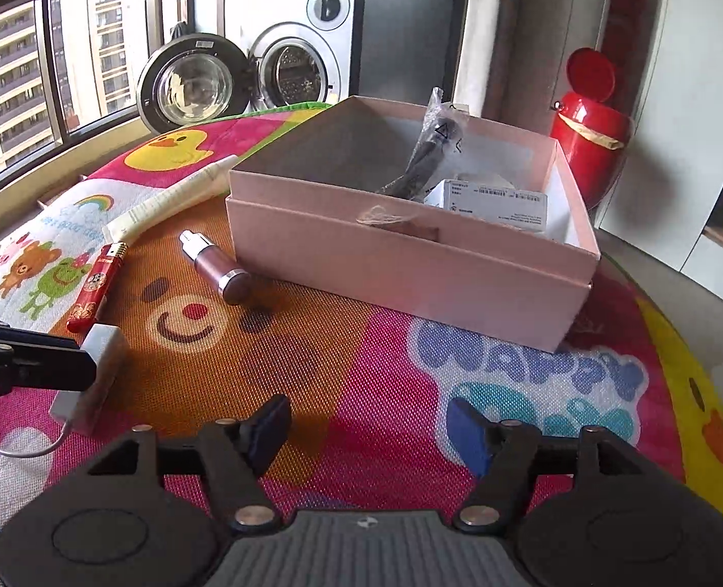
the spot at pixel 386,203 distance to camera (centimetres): 17
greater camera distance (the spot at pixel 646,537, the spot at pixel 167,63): spot at pixel 167,63
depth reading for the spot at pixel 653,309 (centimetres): 24
